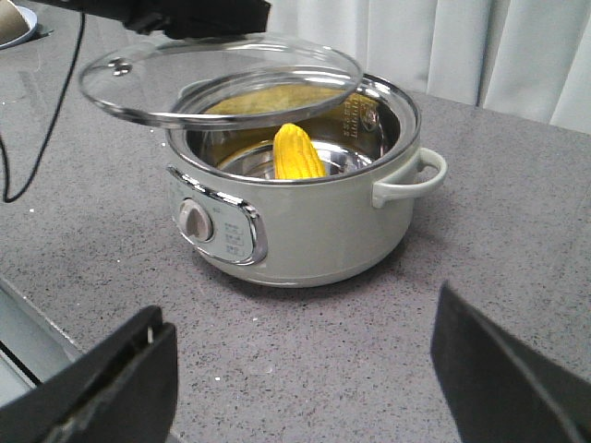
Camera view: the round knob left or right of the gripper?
Left

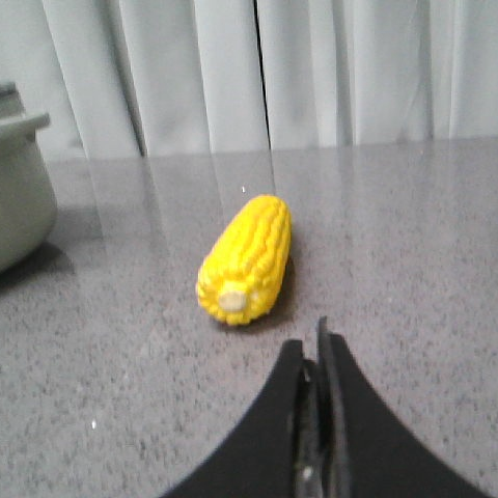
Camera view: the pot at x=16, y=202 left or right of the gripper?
Left

